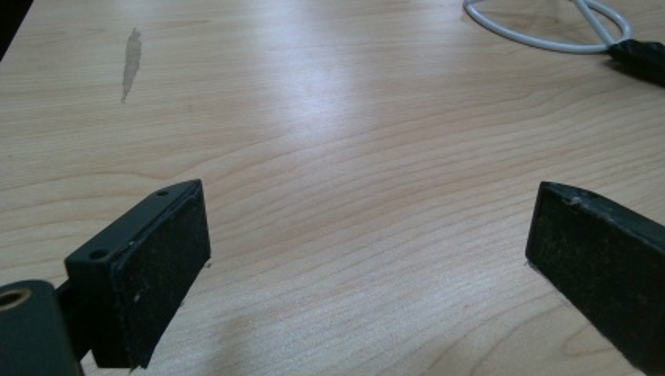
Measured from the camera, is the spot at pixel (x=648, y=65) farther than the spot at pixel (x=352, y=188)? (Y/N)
Y

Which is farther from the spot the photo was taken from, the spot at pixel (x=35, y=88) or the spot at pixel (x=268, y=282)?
Farther: the spot at pixel (x=35, y=88)

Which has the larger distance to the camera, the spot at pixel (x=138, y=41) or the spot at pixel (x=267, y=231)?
The spot at pixel (x=138, y=41) is deeper.

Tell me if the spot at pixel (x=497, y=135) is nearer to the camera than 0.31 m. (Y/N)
Y

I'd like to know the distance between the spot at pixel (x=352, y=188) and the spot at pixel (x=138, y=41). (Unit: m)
Roughly 0.19 m in a straight line.

